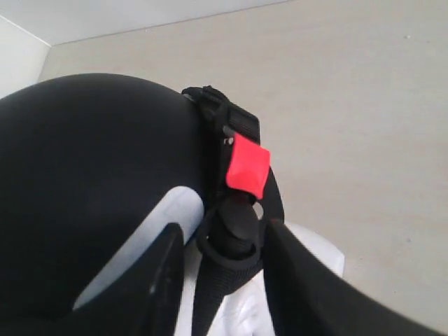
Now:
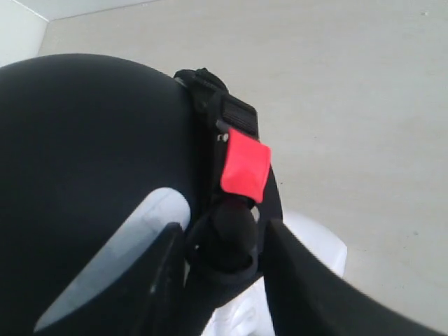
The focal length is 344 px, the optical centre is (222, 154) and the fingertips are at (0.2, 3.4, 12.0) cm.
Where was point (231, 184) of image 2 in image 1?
[235, 181]
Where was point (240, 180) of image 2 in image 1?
[243, 178]
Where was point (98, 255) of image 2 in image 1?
[127, 243]
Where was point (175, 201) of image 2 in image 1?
[190, 198]
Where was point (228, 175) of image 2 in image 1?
[233, 173]
